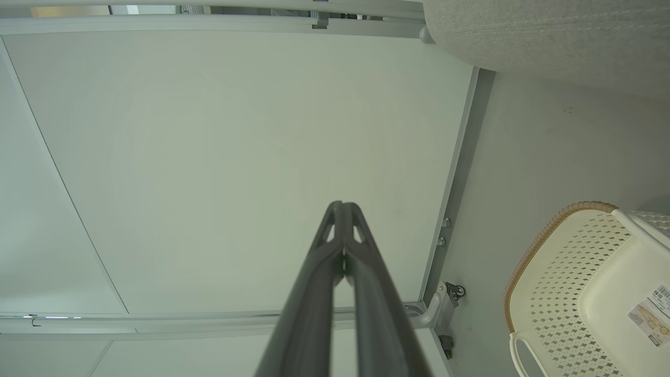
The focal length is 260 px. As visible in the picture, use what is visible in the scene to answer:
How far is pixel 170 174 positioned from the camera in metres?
0.735

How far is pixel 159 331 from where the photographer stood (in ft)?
3.008

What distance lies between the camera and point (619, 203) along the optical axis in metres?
0.393

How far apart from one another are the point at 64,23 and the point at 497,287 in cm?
127.0

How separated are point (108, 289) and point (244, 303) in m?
0.498

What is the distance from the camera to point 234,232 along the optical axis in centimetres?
83.5

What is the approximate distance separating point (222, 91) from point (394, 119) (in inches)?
18.04

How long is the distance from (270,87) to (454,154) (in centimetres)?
55.4

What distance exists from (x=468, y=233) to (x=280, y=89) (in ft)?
2.329

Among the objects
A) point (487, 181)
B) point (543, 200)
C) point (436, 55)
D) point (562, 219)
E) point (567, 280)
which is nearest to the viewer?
point (562, 219)

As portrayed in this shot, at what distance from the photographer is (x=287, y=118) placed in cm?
68.7

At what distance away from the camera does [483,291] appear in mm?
743

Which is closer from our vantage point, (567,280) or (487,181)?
(567,280)

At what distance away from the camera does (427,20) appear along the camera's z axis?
14.33 inches

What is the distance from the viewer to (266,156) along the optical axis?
28.74 inches

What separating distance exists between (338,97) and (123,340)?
1.110 metres

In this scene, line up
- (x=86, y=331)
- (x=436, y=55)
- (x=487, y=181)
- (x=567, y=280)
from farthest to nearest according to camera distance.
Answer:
(x=86, y=331)
(x=487, y=181)
(x=436, y=55)
(x=567, y=280)

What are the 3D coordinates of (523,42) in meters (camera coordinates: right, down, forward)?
(0.163, -0.126, 0.214)

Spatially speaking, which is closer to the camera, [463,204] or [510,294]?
[510,294]

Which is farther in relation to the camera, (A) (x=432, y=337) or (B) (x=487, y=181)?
(A) (x=432, y=337)

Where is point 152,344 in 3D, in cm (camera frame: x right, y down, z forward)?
(-63.1, 54.3, 86.7)

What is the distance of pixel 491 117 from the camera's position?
701mm

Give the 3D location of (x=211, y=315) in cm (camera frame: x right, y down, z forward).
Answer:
(-47.8, 49.5, 99.0)
